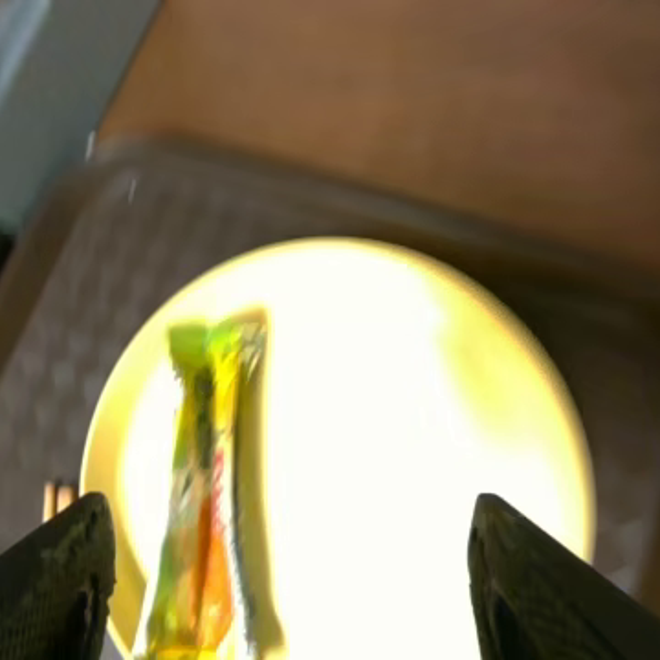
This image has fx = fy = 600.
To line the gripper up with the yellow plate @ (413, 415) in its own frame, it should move 48 mm right and 53 mm down.
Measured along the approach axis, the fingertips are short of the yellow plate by 120 mm.
